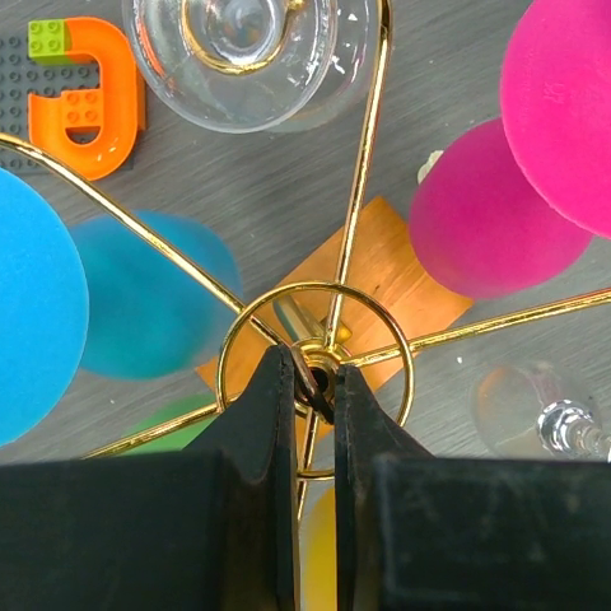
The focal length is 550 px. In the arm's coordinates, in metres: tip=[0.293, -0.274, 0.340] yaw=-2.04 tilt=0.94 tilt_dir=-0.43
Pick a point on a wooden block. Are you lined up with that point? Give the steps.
Wooden block: at (427, 308)
Where the gripper would land if lowered vertically: (347, 356)
Offset right in the image ≈ 0.066 m
Offset up in the image ≈ 0.039 m
Image right, in the arm's axes = (cos(yaw), sin(yaw)) = (cos(-2.04), sin(-2.04)) = (-0.452, -0.892)
Image up, in the arm's axes = (-sin(yaw), cos(yaw)) = (0.892, -0.452)
Move = offset right × image right + offset up × image up = 0.066 × (-0.452, -0.892) + 0.039 × (0.892, -0.452) = (0.005, -0.076) m
Goal = tip + move = (0.293, -0.274) + (0.005, -0.076) = (0.298, -0.350) m
Length of the move = √(0.005² + (-0.076)²) = 0.076 m
Lined up (within 0.02 m)? 0.076 ≥ 0.02, so no
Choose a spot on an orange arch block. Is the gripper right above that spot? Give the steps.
Orange arch block: at (103, 108)
Where the gripper would land if lowered vertically: (347, 356)
Offset right in the image ≈ -0.209 m
Offset up in the image ≈ 0.210 m
Image right, in the arm's axes = (cos(yaw), sin(yaw)) = (cos(-2.04), sin(-2.04)) = (-0.452, -0.892)
Image up, in the arm's axes = (-sin(yaw), cos(yaw)) = (0.892, -0.452)
Move = offset right × image right + offset up × image up = -0.209 × (-0.452, -0.892) + 0.210 × (0.892, -0.452) = (0.282, 0.092) m
Goal = tip + move = (0.293, -0.274) + (0.282, 0.092) = (0.575, -0.182) m
Length of the move = √(0.282² + 0.092²) = 0.297 m
Lined up (within 0.02 m)? 0.297 ≥ 0.02, so no
